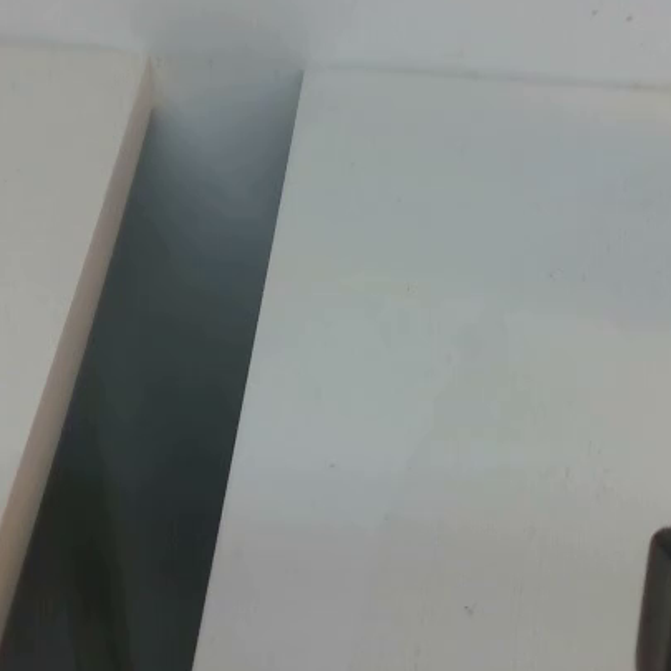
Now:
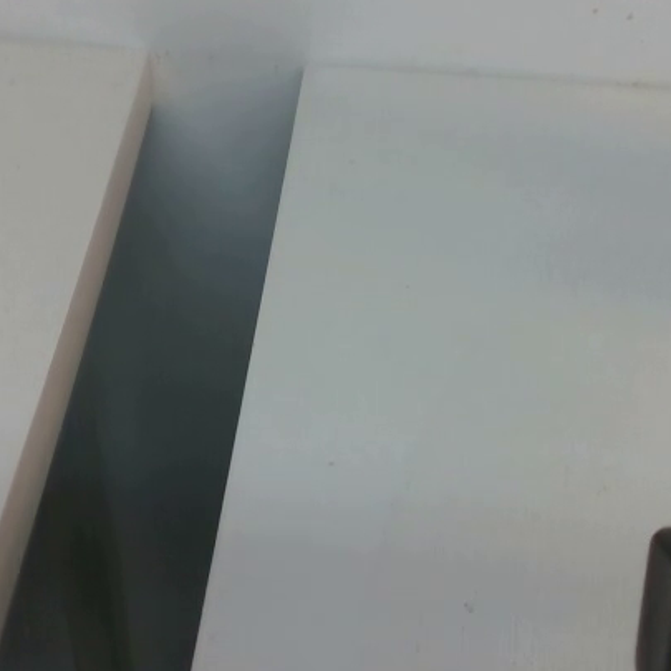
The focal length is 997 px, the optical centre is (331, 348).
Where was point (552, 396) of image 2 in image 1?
[552, 398]
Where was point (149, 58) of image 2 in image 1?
[149, 62]
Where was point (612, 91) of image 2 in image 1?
[612, 93]
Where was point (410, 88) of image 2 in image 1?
[409, 91]
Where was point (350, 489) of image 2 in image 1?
[349, 491]
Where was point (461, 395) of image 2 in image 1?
[461, 397]
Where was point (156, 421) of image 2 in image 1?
[157, 425]
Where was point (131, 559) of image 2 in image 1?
[133, 563]
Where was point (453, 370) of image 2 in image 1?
[452, 372]
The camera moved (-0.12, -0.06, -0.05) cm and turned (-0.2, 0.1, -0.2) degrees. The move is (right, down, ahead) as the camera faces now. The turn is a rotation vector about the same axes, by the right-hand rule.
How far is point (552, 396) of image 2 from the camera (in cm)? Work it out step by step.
In image 1: (552, 398)
Lens distortion: small
With the camera's turn undone = (552, 398) rotated by (0.2, -0.1, 0.2) degrees = (550, 395)
Disparity in x = 550 - 552 = -2 px, too small to triangulate
Depth ≈ 38.1 cm
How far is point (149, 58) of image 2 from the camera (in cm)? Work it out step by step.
In image 1: (149, 62)
Lens distortion: small
With the camera's turn undone = (149, 62) rotated by (0.2, -0.1, 0.2) degrees = (148, 57)
Disparity in x = 148 - 149 = -1 px, too small to triangulate
Depth ≈ 63.9 cm
